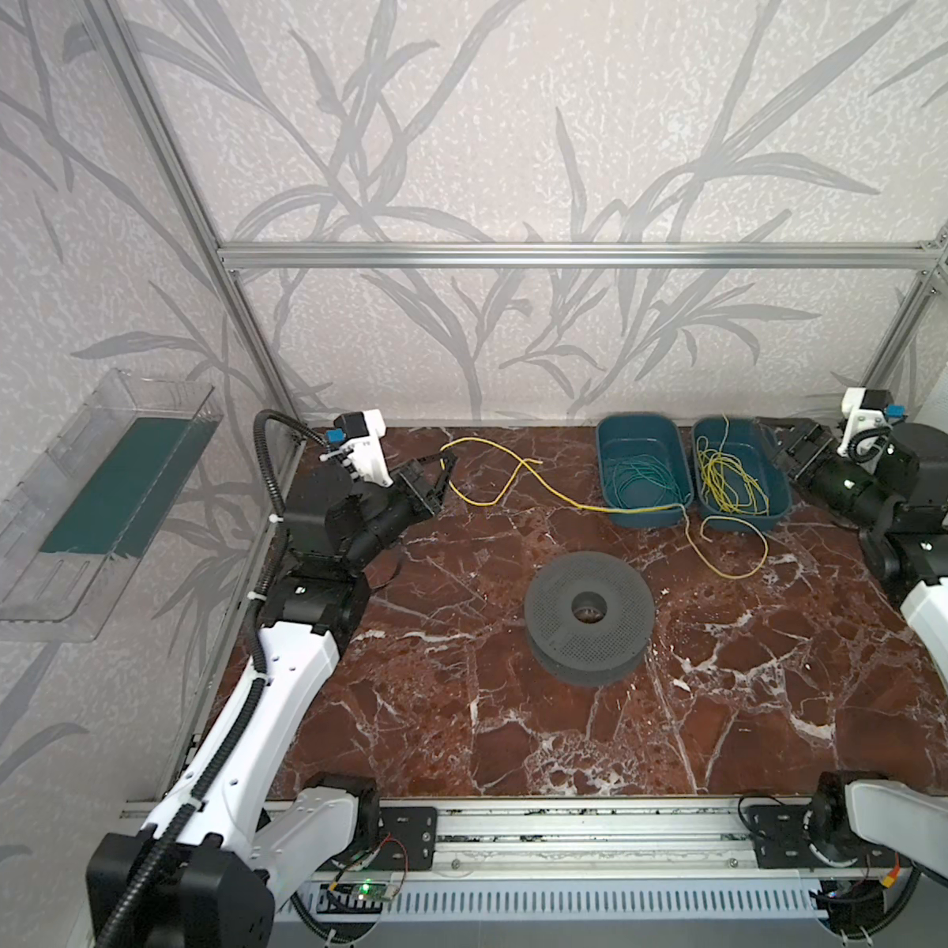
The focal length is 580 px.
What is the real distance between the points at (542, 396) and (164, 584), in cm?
74.3
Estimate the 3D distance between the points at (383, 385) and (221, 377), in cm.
29.7
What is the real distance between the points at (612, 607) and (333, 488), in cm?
50.1
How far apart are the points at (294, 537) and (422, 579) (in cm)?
47.8
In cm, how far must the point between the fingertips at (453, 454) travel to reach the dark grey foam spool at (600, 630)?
35.5
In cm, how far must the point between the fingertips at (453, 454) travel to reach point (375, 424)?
10.7
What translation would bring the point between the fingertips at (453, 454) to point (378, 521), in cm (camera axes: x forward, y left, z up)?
-10.6, 6.2, -7.5
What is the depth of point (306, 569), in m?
0.580
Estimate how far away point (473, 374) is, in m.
1.190
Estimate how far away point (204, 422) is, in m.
0.758
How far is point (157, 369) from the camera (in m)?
0.854
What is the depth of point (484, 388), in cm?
121.3
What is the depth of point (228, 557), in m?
1.037
